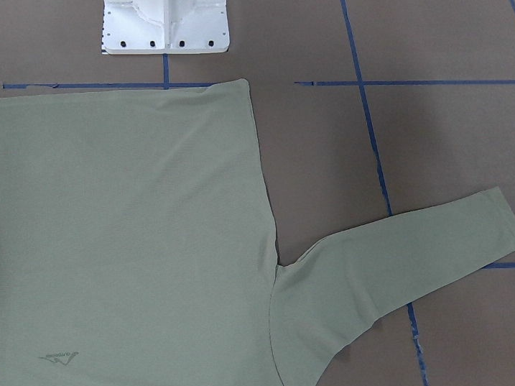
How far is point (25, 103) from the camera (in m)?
0.960
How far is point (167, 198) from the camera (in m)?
0.886
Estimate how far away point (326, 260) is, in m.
0.854
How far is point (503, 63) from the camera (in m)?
1.065
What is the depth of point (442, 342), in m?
0.809
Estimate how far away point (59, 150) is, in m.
0.921
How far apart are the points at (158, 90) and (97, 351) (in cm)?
51.1
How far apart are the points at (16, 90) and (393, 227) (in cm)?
76.1
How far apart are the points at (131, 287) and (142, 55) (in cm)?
48.9
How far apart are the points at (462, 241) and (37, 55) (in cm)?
89.2
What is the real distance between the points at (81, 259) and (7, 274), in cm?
12.0
